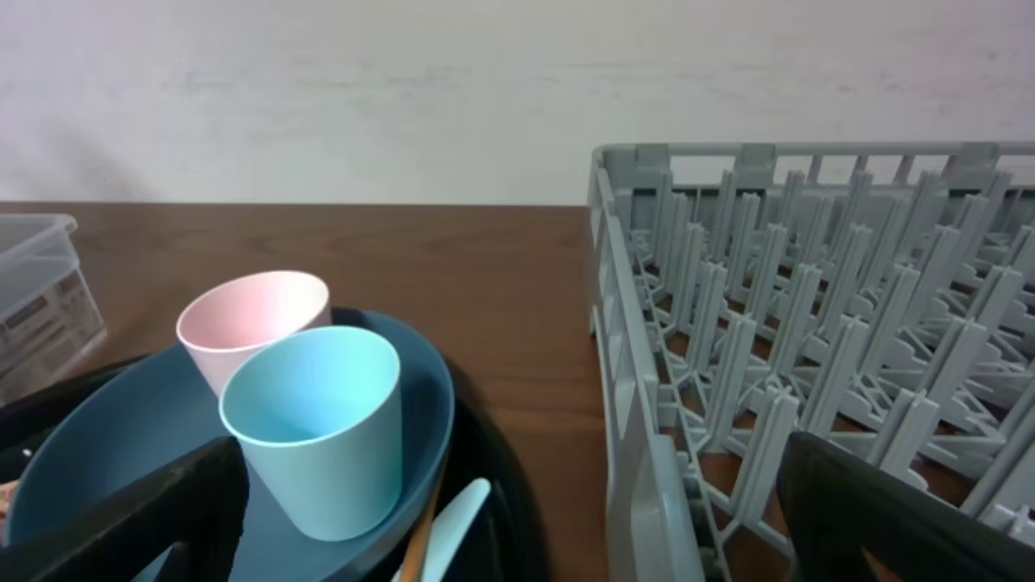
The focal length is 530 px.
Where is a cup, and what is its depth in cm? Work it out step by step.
Location: (264, 306)
Edges: (192, 357), (316, 277)
Size in pixels = sqrt((316 - 192)^2 + (357 - 277)^2) = 148 px
Physical size ≈ 7.6 cm
Depth = focal length * physical size / size in pixels = 530 * 7.6 / 148 = 27.2 cm
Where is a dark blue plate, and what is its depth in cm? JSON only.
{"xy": [146, 421], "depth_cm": 28.7}
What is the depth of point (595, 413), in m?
0.333
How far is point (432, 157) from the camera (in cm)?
59.6
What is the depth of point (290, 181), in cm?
62.8
